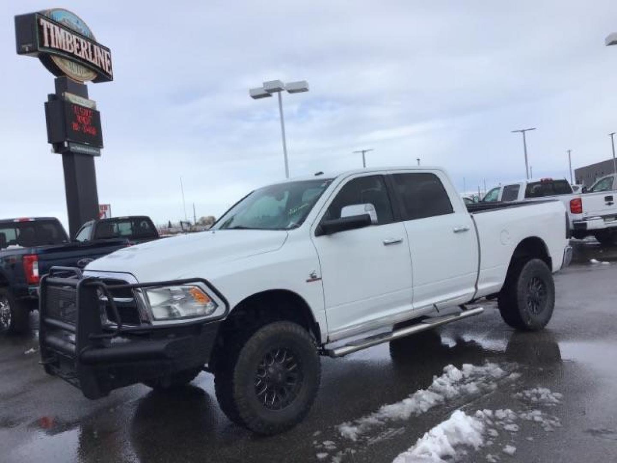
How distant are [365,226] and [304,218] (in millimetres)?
569

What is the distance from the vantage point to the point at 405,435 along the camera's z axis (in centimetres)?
394

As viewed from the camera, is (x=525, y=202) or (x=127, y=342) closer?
(x=127, y=342)

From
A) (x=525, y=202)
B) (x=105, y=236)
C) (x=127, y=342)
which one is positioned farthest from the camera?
(x=105, y=236)

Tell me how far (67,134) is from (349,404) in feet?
48.1

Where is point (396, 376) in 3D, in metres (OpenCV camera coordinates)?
(0.87, 1.42, 5.36)

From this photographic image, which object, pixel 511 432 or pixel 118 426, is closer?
pixel 511 432

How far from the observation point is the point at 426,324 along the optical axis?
5.23 meters

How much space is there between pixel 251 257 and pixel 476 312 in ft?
9.17

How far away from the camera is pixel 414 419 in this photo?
4.22 metres

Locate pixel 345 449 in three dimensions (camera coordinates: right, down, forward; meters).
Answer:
(0.26, 1.52, 3.80)

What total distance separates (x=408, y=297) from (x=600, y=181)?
13.7 metres

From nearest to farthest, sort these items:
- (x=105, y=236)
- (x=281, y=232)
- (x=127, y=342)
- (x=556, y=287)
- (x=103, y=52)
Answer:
1. (x=127, y=342)
2. (x=281, y=232)
3. (x=556, y=287)
4. (x=105, y=236)
5. (x=103, y=52)

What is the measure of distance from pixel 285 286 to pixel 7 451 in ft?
8.32

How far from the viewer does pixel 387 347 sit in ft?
21.2

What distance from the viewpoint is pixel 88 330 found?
3.78 meters

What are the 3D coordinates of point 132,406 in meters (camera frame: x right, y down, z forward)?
(-1.65, 1.64, 5.13)

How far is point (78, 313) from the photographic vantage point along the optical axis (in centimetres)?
377

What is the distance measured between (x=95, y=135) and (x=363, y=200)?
48.7 ft

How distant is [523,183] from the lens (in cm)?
1538

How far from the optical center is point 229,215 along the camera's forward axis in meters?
5.70

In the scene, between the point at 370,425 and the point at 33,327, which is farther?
the point at 33,327

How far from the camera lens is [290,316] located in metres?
4.46
